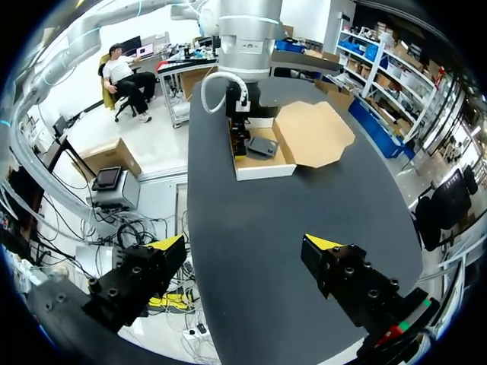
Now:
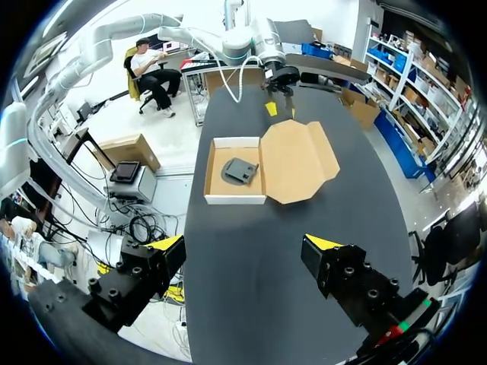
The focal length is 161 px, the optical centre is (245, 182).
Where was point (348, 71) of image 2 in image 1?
[320, 63]
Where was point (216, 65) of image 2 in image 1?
[193, 63]
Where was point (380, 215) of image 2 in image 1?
[374, 181]
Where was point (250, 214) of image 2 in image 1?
[256, 189]
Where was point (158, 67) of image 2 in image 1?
[132, 72]
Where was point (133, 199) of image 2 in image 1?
[118, 207]
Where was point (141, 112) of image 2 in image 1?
[116, 120]
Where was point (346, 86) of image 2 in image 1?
[319, 78]
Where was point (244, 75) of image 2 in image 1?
hidden
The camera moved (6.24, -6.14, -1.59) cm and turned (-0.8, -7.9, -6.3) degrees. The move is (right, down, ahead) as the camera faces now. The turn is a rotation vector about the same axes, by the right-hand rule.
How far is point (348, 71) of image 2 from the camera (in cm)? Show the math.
Same point in image 1: (320, 63)
Lens distortion: too large to triangulate
Depth ≈ 141.7 cm
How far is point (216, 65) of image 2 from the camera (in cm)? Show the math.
Same point in image 1: (193, 63)
Lens distortion: too large to triangulate
Depth ≈ 113.0 cm
